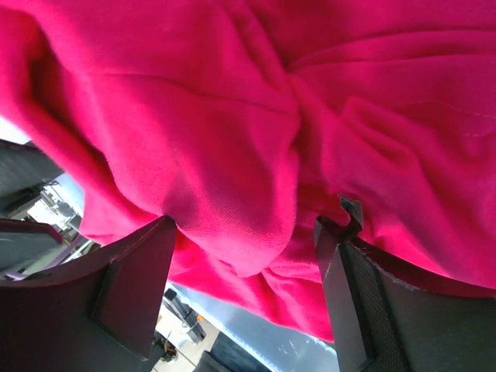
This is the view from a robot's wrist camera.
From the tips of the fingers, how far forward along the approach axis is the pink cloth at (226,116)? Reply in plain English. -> Along where the gripper points, the separation between its tips and the pink cloth at (226,116) is 0.7cm.
